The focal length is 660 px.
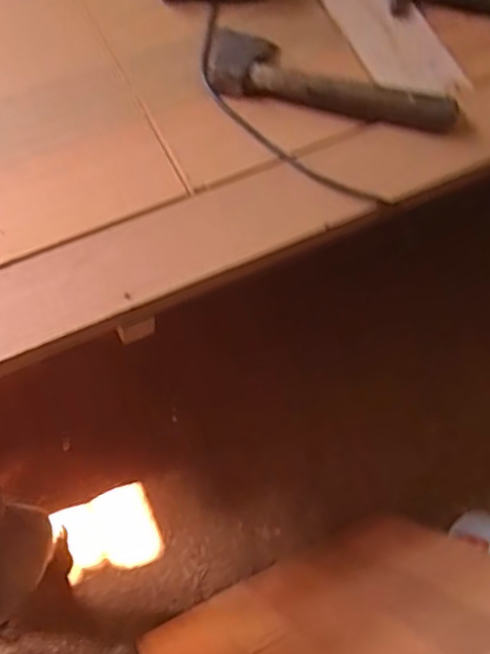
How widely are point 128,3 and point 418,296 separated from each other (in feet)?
3.232

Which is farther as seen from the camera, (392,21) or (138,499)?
(138,499)

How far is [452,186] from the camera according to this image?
895 mm

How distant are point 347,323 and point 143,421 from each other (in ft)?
1.840

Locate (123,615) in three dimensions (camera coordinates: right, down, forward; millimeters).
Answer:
(-258, 618, 1309)

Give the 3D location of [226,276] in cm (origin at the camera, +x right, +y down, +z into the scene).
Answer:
(-2.3, -5.2, 79.2)

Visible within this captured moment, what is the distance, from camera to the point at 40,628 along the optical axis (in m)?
1.253

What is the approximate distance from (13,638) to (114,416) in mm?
538

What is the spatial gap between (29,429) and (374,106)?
1008 mm

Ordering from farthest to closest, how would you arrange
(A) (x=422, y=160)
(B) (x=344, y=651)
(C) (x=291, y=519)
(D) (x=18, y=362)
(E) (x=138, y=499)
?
(C) (x=291, y=519)
(E) (x=138, y=499)
(B) (x=344, y=651)
(A) (x=422, y=160)
(D) (x=18, y=362)

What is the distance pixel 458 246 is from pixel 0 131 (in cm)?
114.8

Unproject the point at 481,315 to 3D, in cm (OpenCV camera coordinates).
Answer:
(57.7, -1.2, 169.4)

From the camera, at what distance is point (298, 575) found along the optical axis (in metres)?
1.293

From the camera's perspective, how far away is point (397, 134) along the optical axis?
896 millimetres

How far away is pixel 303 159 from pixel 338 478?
968 millimetres

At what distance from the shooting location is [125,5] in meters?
0.970

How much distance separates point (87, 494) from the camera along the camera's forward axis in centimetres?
141.9

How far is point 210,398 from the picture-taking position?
1.642 metres

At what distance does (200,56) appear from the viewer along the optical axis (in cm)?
94.4

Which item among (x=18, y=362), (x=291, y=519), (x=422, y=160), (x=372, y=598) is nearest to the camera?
(x=18, y=362)

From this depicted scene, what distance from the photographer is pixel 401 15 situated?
99.7 centimetres

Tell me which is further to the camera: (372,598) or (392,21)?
(372,598)

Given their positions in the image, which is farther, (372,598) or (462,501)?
(462,501)
